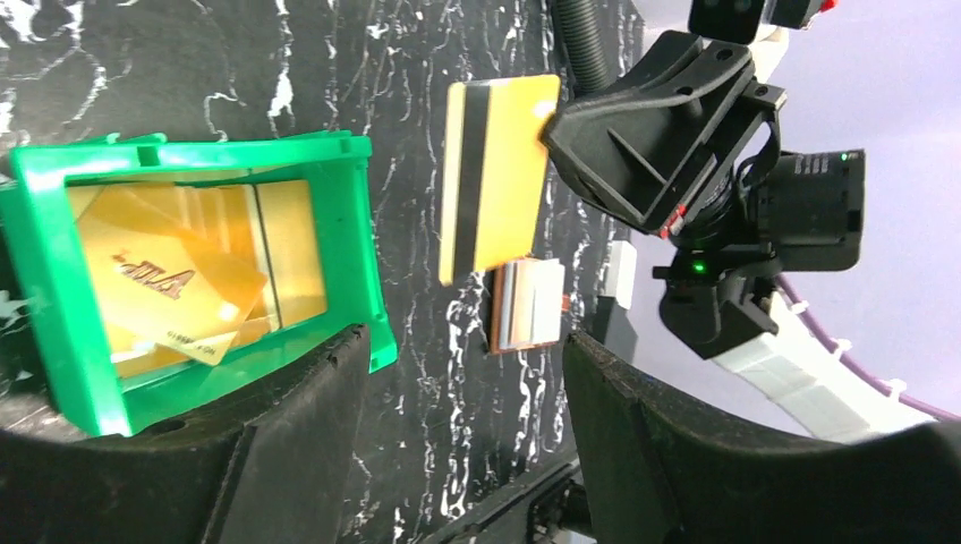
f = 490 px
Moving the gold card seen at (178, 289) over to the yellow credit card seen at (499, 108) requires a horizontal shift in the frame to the right.
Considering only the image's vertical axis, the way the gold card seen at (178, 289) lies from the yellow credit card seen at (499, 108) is down.
